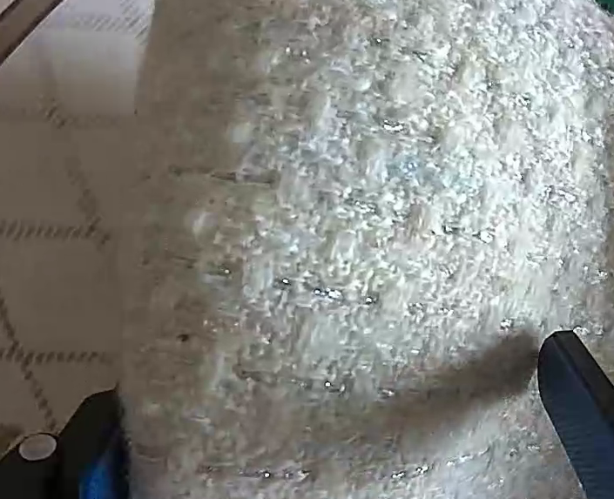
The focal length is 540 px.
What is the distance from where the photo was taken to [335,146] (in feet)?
0.28

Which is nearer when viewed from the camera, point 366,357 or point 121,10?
point 366,357

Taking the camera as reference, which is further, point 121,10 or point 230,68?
point 121,10

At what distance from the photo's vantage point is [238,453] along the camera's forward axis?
8.6 centimetres

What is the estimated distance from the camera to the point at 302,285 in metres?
0.09

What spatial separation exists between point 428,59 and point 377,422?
0.07 meters

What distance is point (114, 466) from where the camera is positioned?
8.0 centimetres

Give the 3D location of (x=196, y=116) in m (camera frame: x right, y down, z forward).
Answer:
(-0.018, -0.021, 0.084)

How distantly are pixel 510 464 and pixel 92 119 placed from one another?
8.89 inches

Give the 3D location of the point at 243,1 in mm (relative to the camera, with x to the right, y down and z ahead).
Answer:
(-11, -41, 81)

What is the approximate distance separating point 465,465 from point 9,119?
240 mm

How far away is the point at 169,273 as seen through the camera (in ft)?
0.27

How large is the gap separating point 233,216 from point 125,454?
0.05 metres

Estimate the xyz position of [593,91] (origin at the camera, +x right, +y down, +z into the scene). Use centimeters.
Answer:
(6.9, -3.7, 11.1)

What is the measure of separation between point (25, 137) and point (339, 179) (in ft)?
0.66

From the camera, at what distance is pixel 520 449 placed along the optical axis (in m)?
0.11

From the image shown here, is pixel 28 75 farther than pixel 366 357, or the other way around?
pixel 28 75

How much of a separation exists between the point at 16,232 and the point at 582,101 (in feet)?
0.74

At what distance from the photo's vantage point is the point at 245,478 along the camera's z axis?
3.41 inches

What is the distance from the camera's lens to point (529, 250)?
10.6 centimetres

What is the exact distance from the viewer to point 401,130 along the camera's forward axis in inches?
3.50
